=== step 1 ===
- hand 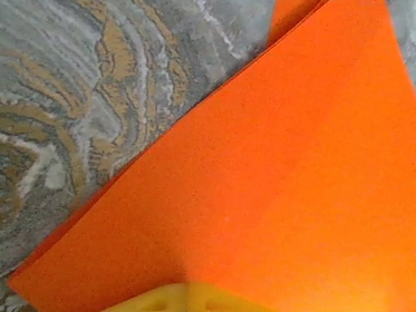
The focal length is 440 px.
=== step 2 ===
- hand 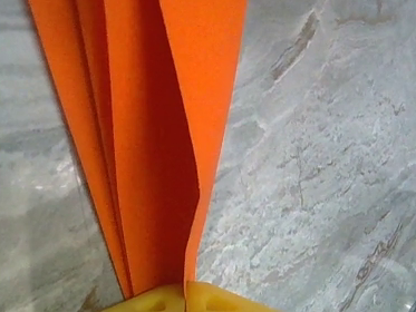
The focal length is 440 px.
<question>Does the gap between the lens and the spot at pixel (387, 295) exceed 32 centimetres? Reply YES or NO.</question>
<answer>NO</answer>
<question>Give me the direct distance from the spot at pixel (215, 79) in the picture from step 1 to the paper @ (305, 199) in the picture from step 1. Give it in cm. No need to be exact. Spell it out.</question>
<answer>four centimetres</answer>
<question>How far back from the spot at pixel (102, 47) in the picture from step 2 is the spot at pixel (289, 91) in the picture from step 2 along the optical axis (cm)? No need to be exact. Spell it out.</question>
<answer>five centimetres</answer>
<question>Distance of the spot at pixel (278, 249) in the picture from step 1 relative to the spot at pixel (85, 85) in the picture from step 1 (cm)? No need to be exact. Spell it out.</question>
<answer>six centimetres</answer>
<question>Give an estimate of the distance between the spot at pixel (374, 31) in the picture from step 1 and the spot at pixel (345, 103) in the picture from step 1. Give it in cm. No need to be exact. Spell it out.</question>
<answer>two centimetres</answer>
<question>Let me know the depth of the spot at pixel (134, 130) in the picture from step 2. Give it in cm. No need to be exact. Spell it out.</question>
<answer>seven centimetres</answer>
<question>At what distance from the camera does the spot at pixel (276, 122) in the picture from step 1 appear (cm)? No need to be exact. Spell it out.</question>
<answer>nine centimetres</answer>
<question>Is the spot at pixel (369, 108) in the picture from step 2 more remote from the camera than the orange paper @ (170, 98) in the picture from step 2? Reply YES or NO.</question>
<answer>YES</answer>
